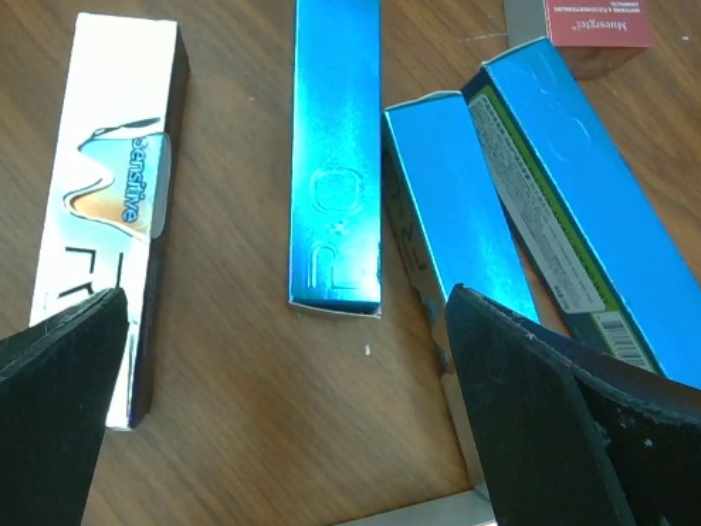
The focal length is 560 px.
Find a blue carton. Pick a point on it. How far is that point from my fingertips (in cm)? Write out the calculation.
Where the fingertips would meet: pixel (285, 300), depth ≈ 14.9 cm
Blue carton: pixel (334, 209), depth ≈ 24.4 cm
Ahead = object depth - fingertip depth = 24.4 - 14.9 = 9.5 cm
Right of the fingertips ≈ 2.0 cm
Down from the fingertips ≈ -2.8 cm
Distance = sqrt(ahead^2 + right^2 + down^2) = sqrt(9.5^2 + 2.0^2 + (-2.8)^2) = 10.1 cm
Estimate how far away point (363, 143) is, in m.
0.250
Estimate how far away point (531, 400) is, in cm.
9.6
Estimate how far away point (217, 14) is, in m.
0.307
